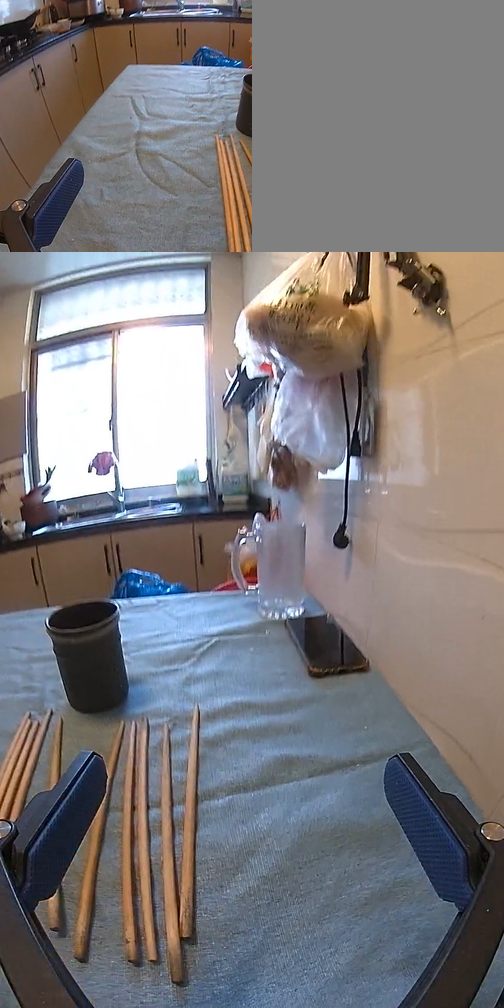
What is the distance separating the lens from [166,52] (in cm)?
152.1

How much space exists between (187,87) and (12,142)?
86.9cm

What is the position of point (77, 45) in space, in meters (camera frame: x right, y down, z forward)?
(-0.372, -0.567, 1.414)

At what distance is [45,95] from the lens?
117.1 centimetres

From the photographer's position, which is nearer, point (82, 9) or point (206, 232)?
point (206, 232)

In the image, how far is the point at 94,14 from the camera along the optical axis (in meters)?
1.523

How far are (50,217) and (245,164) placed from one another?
0.309 meters

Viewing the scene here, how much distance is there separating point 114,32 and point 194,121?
1374mm

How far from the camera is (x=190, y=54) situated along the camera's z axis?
57.77 inches

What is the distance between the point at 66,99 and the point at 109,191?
117.5 centimetres

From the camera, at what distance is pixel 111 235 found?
24.2cm

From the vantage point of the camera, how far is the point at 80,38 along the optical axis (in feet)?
4.695

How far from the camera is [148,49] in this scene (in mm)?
1550

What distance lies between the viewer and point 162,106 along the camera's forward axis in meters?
0.478

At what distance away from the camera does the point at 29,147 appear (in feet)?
3.519

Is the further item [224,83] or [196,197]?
[224,83]

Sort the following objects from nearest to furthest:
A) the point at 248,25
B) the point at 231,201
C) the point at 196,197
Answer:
the point at 231,201 < the point at 196,197 < the point at 248,25

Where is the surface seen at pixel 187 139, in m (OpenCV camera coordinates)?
(0.112, 0.026, 0.371)

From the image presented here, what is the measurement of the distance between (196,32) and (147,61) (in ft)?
1.495

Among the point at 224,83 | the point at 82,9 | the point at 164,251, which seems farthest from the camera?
the point at 82,9

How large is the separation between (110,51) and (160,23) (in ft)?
1.580

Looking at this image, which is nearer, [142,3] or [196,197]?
[196,197]

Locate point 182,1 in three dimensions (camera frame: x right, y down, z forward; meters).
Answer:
(0.475, -1.131, 1.602)
